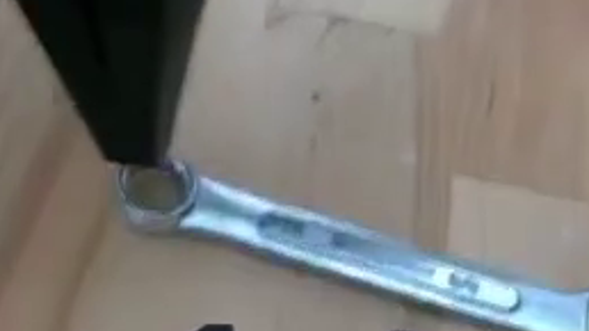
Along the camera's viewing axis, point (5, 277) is 5.0 in out.
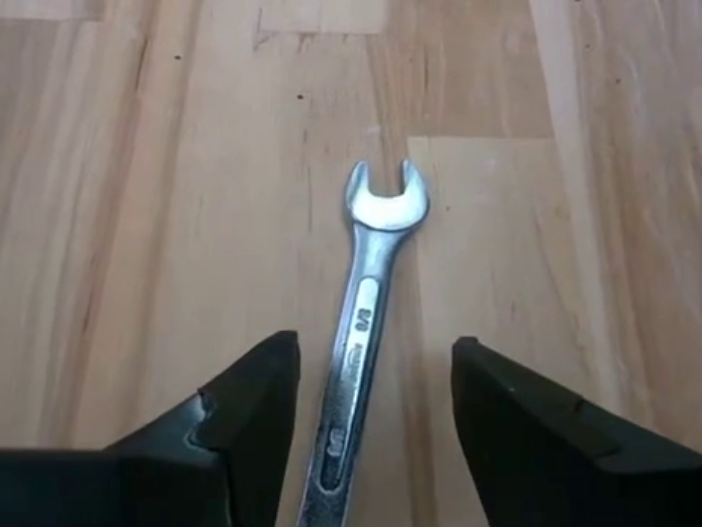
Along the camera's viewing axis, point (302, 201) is 5.0 in out.
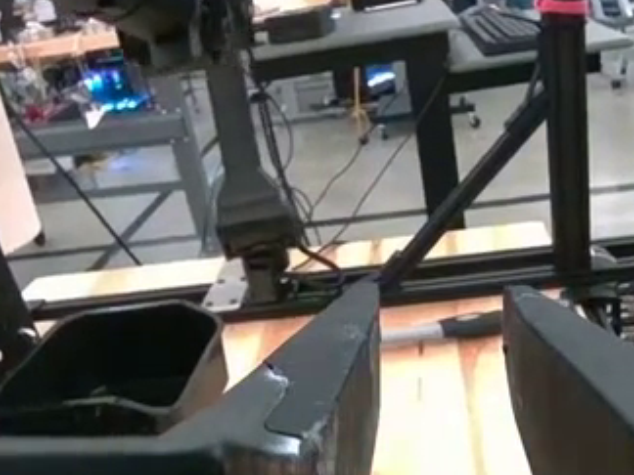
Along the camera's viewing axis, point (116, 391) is 18.2 in out.
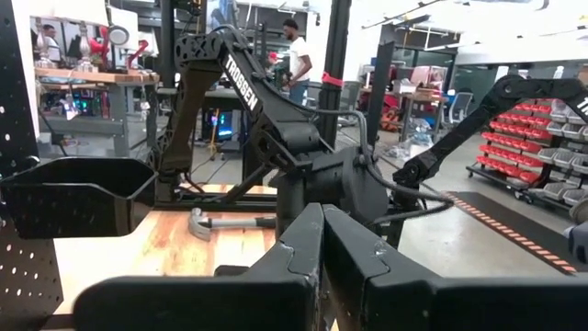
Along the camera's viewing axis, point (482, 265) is 78.2 in out.
